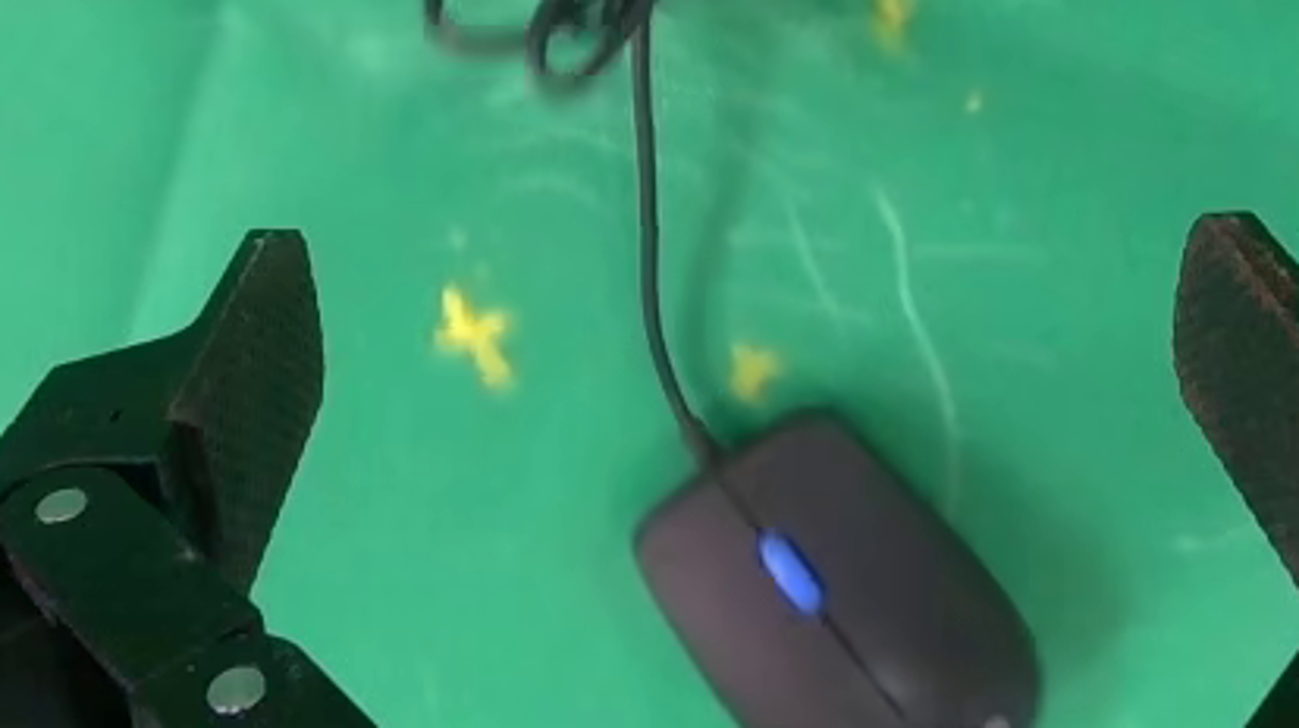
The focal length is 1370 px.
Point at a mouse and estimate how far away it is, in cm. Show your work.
Pixel: (839, 613)
Opposite edges: (733, 711), (959, 537)
Apparent size = sqrt((959 - 733)**2 + (711 - 537)**2) = 285 px
Physical size ~ 6.1 cm
Distance from the camera = focal length * physical size / apparent size = 1370 * 6.1 / 285 = 29.3 cm
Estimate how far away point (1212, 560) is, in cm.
33.3
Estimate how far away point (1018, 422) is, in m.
0.304
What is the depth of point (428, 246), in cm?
25.9
